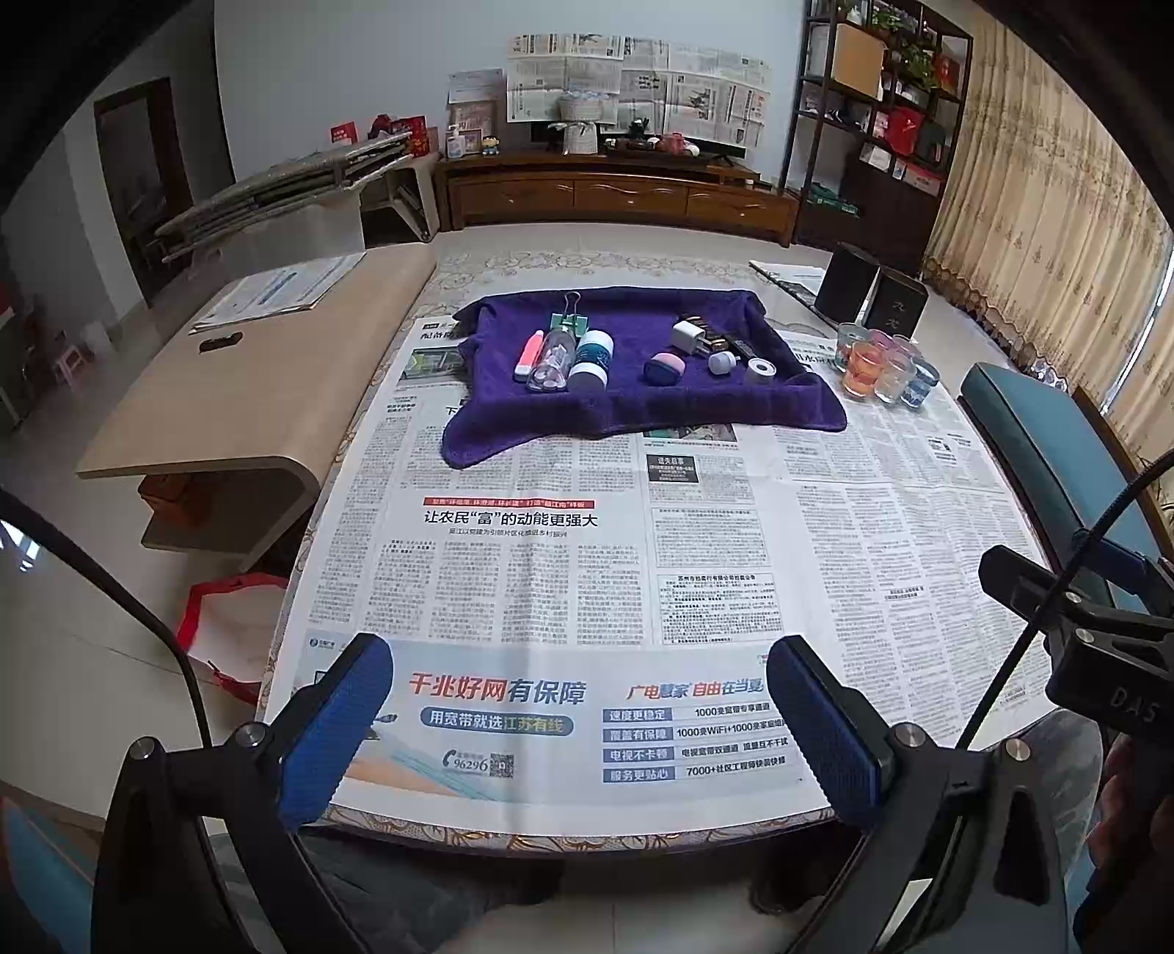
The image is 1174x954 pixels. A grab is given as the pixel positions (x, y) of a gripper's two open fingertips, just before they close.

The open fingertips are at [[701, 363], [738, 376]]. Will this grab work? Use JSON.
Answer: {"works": true}

